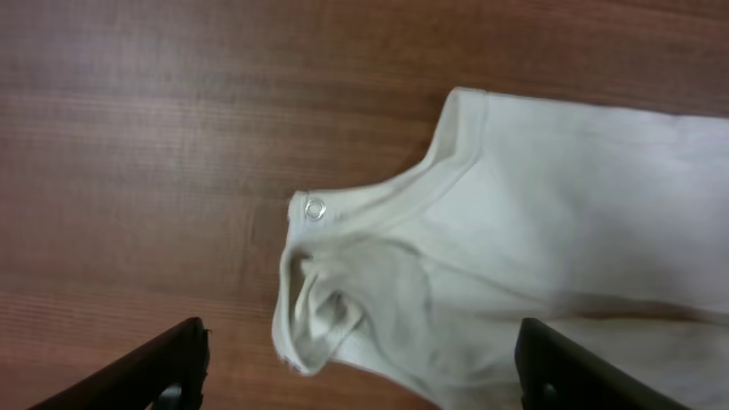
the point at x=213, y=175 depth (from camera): 180 millimetres
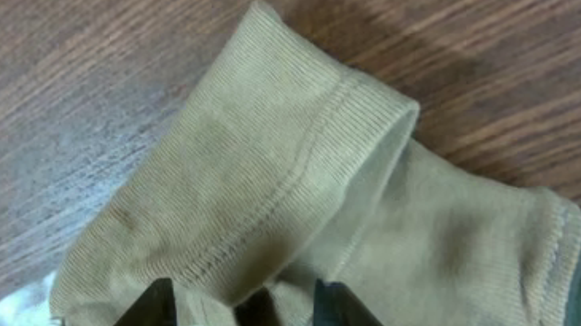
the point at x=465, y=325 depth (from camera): 114 millimetres
